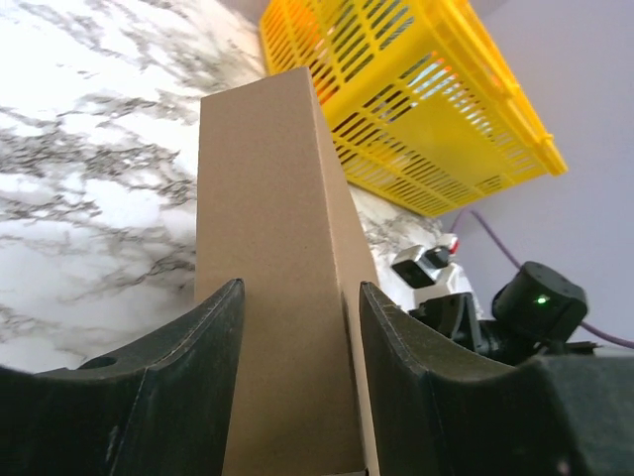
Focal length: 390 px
How far into the scene is point column 423, row 58, counting from the camera?
~362 millimeters
Less than 210 millimeters from the camera: is that where point column 49, row 98 is? Answer yes or no.
no
Check whether the distance from the camera to point column 226, row 214 exceeds 300 millimeters. Answer yes or no.
no
closer to camera: point column 342, row 307 or point column 125, row 243?
point column 342, row 307
Estimate depth: point column 557, row 179.
~721 millimeters
What depth would a depth sensor at the camera report for point column 211, row 268?
~163 millimeters
How much distance lies between point column 342, row 307 and point column 557, row 179, point to point?
~736 millimeters
